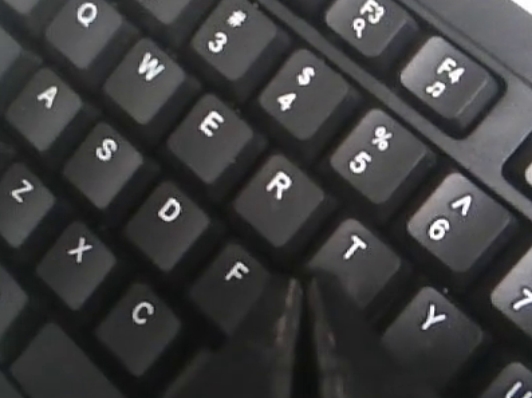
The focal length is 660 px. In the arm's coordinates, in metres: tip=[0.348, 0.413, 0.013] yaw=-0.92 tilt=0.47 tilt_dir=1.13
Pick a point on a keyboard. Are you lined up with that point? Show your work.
Keyboard: at (160, 94)
Going straight down, the gripper lands at: (310, 353)
Error right in the picture ~ -0.033 m
Error up in the picture ~ 0.050 m
Picture right, in the arm's axes = (cos(yaw), sin(yaw)) = (cos(-0.92), sin(-0.92)) = (0.606, -0.796)
Picture up, in the arm's axes = (-sin(yaw), cos(yaw)) = (0.796, 0.606)
Move = error right * picture right + error up * picture up = -0.033 * (0.606, -0.796) + 0.050 * (0.796, 0.606) = (0.020, 0.057) m
New position = tip + move = (0.348, 0.413) + (0.020, 0.057) = (0.368, 0.470) m
Distance to move = sqrt(0.020**2 + 0.057**2) = 0.060 m
Lined up (within 0.02 m)? 0.060 >= 0.02, so no
